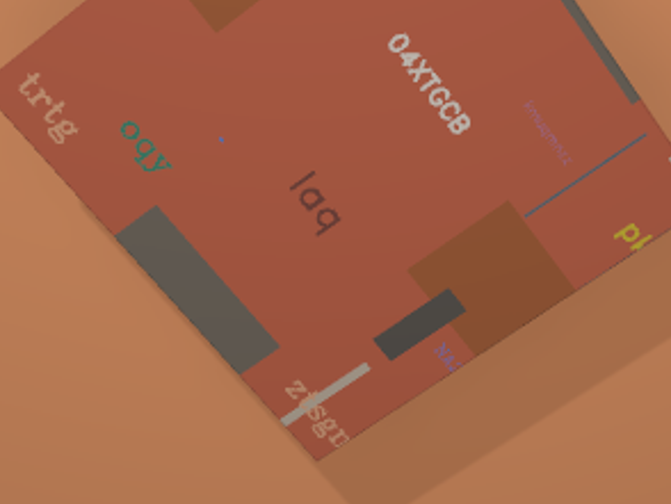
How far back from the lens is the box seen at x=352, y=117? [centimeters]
27.9

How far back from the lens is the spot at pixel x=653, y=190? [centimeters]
28.1

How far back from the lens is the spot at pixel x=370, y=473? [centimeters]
38.8

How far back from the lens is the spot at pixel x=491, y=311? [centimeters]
30.1

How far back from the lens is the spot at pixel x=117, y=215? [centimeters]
29.6

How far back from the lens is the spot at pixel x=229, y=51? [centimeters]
27.3

